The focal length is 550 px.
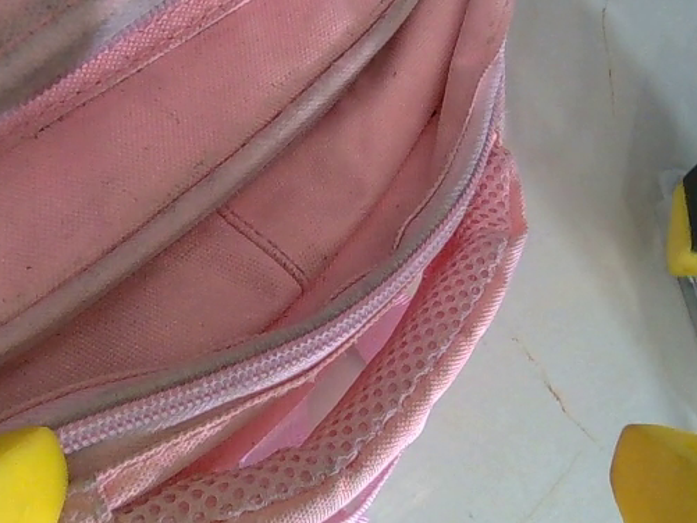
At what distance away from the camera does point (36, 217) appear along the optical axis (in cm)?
10.1

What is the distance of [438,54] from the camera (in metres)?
0.14

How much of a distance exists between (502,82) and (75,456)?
126 millimetres

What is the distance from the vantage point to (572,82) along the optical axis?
0.881 feet

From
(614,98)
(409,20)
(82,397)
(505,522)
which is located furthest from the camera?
(614,98)

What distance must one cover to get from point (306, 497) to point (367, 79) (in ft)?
0.31

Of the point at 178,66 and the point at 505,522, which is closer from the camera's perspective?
the point at 178,66

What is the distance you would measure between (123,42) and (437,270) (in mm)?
88

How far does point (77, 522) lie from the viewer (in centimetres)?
9.4

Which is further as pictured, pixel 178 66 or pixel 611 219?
pixel 611 219

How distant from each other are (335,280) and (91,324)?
5.1 cm

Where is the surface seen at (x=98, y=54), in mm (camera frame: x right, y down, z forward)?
(-47, -39, 100)

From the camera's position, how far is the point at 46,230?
101 millimetres

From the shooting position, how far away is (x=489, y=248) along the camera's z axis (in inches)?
5.43

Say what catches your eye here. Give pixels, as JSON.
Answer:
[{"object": "open-mesh strap", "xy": [425, 380]}]

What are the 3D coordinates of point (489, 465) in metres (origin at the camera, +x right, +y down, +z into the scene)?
(0.052, 0.075, 0.205)

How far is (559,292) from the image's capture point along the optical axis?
0.24 meters

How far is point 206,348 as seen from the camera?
113mm
